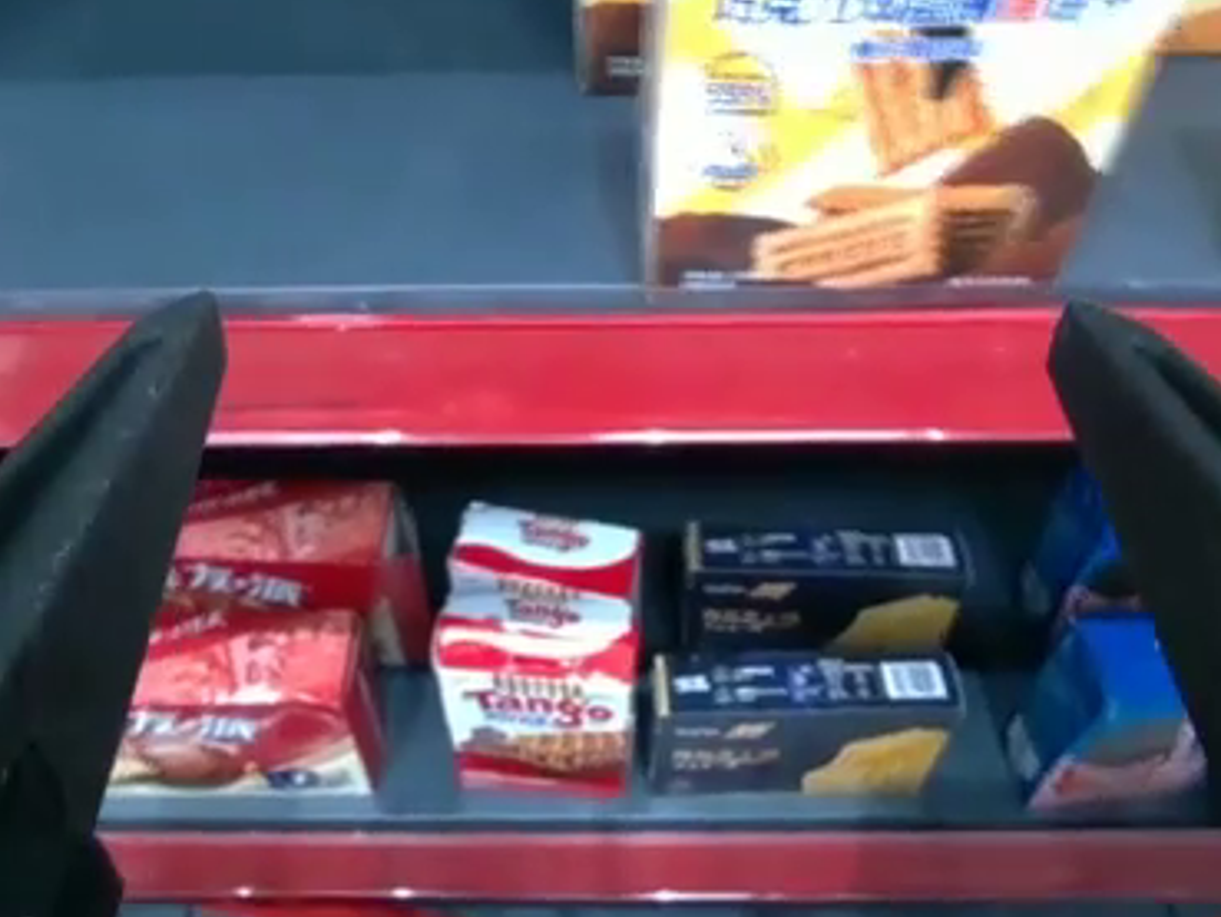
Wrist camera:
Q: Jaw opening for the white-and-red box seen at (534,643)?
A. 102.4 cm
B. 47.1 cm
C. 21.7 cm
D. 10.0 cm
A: D
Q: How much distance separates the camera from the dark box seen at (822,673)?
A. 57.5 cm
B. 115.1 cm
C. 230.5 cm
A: A
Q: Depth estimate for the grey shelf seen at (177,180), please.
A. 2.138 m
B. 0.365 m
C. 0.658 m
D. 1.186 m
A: B
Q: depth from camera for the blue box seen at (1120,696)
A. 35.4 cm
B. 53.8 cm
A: B
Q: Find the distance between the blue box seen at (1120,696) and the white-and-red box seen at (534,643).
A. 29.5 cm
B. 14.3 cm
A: A
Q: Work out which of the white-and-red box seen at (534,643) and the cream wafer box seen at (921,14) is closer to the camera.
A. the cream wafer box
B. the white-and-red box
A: A
